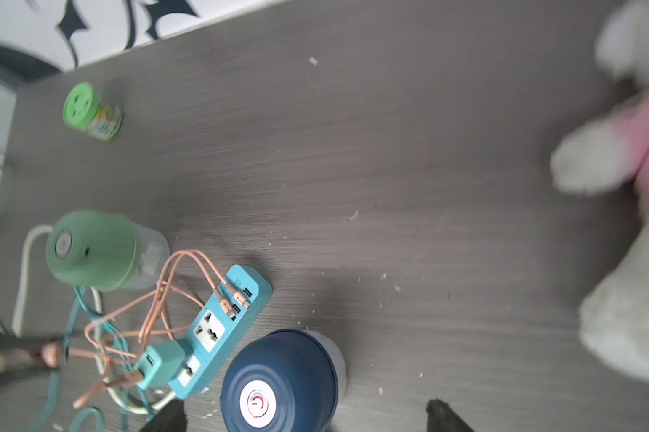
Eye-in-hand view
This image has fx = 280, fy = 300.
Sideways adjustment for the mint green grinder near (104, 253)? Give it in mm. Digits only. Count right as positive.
-240

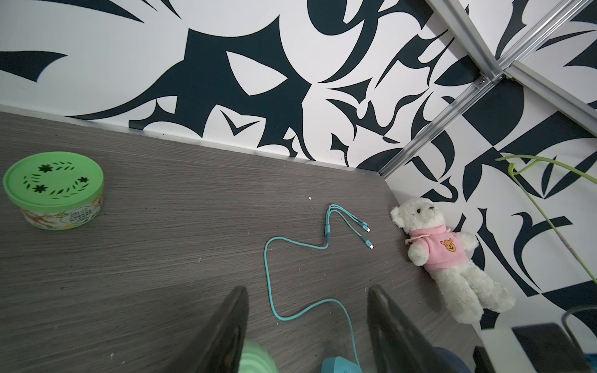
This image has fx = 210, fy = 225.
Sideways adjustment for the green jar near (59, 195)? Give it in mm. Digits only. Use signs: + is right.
-247

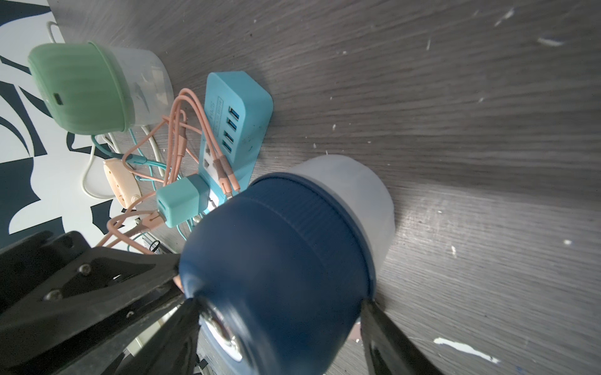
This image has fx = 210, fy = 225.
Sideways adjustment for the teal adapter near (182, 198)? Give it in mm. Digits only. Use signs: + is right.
-107

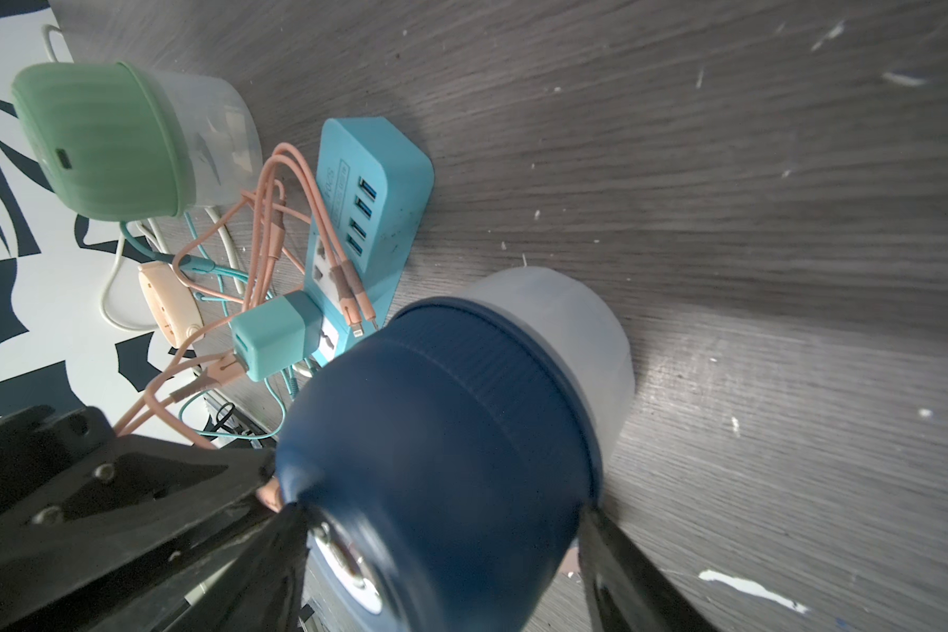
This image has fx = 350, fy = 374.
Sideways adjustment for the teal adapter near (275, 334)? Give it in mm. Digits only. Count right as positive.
-108

